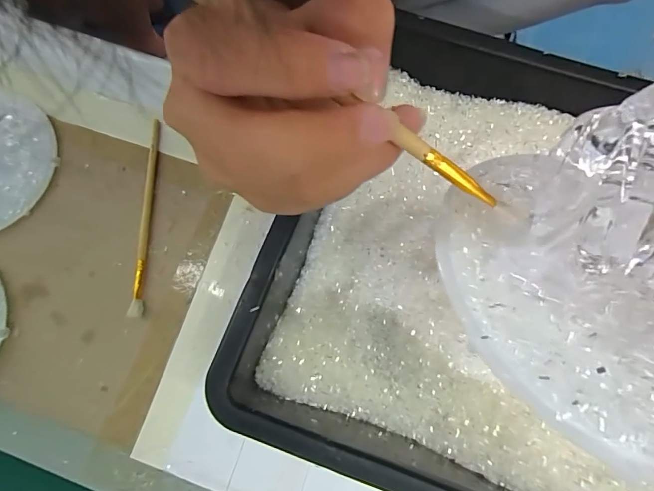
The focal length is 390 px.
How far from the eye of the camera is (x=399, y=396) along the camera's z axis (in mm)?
279

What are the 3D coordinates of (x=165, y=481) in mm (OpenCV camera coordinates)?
(-117, 170, 284)

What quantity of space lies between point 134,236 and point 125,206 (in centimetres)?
2.7

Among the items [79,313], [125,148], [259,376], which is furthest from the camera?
[125,148]

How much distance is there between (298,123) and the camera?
0.11 m

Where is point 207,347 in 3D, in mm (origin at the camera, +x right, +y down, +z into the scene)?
(-92, 79, 303)

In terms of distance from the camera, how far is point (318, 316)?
11.20 inches

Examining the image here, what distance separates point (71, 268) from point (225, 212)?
0.13 metres

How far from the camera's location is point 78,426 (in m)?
0.29

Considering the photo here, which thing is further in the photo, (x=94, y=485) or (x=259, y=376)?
(x=94, y=485)

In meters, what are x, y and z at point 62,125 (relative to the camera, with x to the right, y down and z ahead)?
(-0.232, -0.105, 0.345)

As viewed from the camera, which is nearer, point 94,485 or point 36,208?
point 94,485

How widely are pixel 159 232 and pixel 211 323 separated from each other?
0.288 feet

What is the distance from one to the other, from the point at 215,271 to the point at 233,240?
0.03m

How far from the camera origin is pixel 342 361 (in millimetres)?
280

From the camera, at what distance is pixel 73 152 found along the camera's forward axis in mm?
340

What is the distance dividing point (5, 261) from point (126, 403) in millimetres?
151

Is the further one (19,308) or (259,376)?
(19,308)

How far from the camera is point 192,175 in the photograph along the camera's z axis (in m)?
0.33

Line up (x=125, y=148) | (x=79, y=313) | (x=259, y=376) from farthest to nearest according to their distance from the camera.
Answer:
(x=125, y=148) > (x=79, y=313) > (x=259, y=376)

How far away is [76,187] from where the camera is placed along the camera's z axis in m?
0.33

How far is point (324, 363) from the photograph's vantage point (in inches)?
10.69

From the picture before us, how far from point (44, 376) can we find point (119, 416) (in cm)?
6.5
